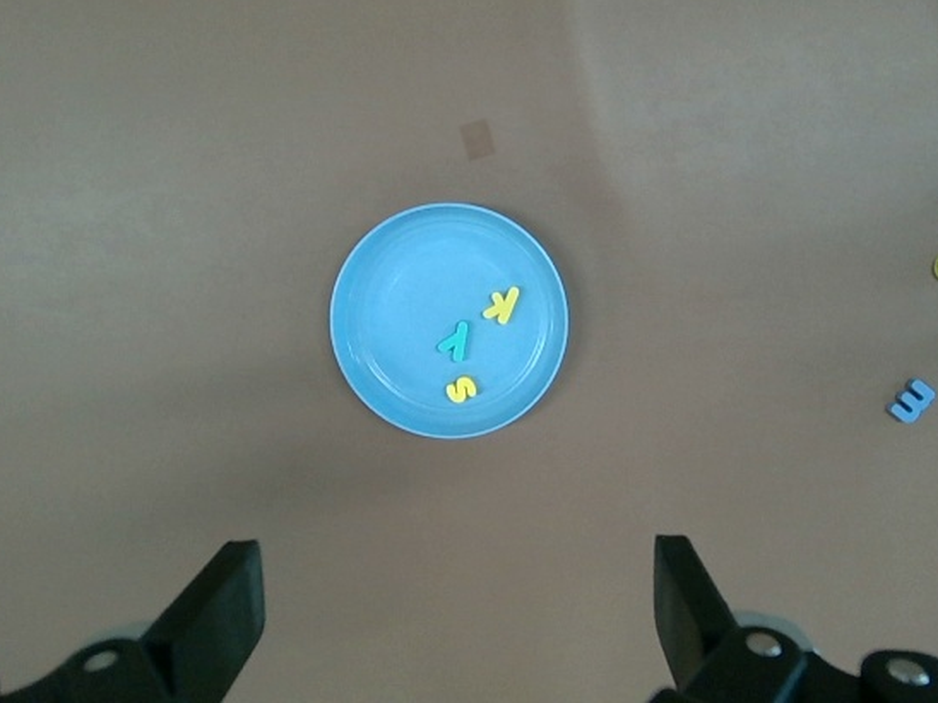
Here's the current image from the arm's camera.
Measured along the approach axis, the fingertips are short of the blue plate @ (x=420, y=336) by 41.0 cm.
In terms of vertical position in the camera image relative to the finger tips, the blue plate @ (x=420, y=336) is further up.
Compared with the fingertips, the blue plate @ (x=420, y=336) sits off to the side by 6.2 cm left.
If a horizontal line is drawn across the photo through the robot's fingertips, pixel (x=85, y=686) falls below it.
